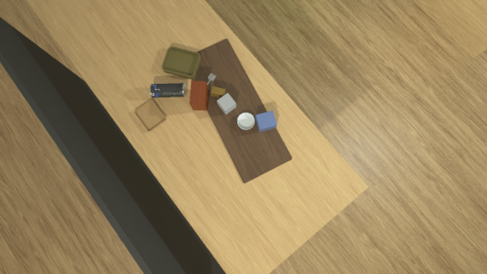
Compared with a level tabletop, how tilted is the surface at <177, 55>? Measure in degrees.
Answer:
0 degrees
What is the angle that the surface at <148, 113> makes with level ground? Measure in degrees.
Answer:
0 degrees
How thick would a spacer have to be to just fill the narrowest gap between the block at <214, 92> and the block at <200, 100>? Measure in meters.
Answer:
0.013 m
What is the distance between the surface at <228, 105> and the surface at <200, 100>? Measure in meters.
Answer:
0.106 m
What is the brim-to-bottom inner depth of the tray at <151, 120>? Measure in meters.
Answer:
0.010 m
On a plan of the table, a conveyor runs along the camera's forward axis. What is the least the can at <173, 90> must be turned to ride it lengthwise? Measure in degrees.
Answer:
89 degrees
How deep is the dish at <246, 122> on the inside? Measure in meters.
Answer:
0.012 m
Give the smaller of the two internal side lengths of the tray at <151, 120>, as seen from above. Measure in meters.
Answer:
0.082 m
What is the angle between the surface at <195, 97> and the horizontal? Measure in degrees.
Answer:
0 degrees
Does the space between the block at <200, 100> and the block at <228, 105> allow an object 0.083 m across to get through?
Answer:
no
